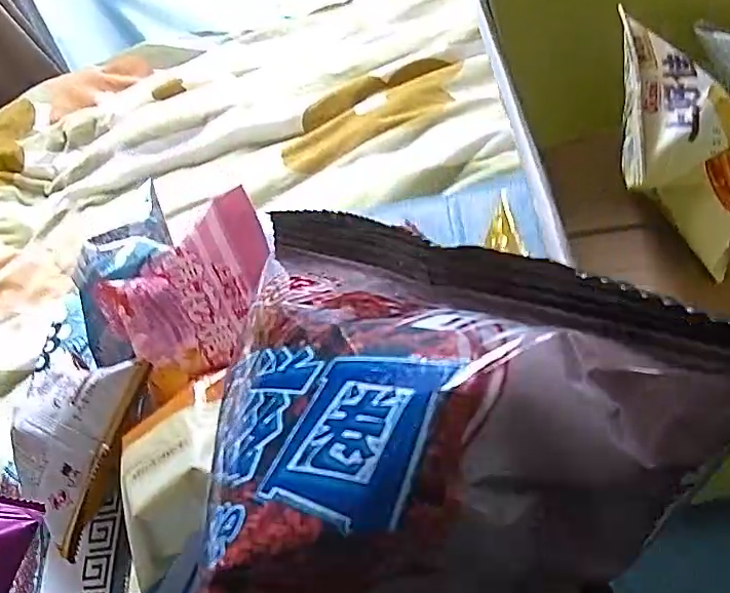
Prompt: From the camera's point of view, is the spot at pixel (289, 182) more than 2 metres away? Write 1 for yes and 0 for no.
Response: 0

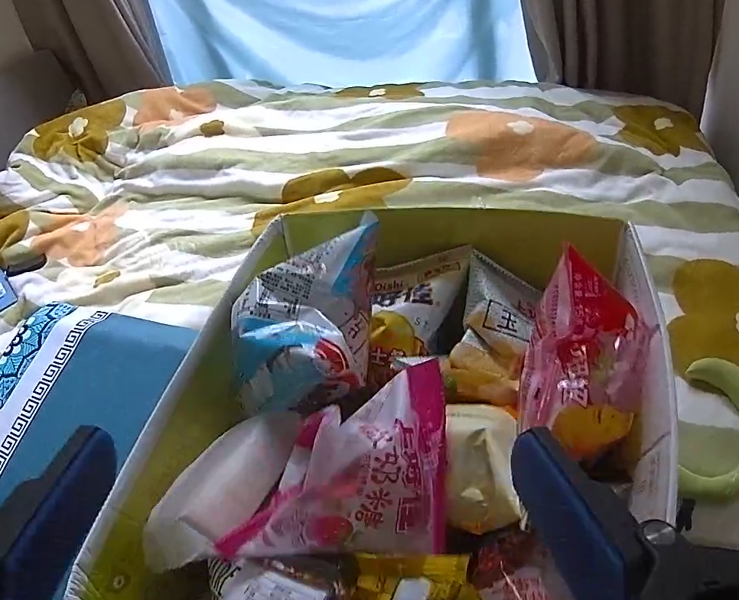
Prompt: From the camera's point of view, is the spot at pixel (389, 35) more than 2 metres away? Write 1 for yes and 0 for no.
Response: 0

